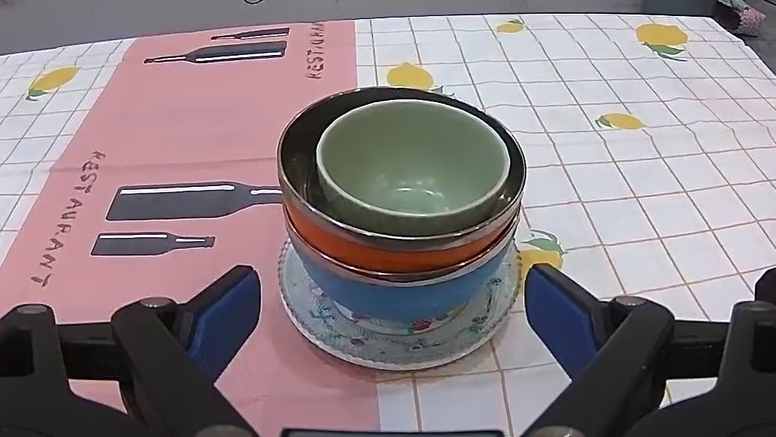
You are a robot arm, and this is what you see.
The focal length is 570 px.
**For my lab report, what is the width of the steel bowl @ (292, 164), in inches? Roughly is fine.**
5 in

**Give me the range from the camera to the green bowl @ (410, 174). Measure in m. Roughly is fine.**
0.32 m

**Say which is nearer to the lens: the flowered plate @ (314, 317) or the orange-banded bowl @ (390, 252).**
the orange-banded bowl

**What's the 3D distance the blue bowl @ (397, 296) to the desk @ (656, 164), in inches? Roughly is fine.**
13 in

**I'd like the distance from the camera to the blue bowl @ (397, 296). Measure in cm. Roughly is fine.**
27 cm

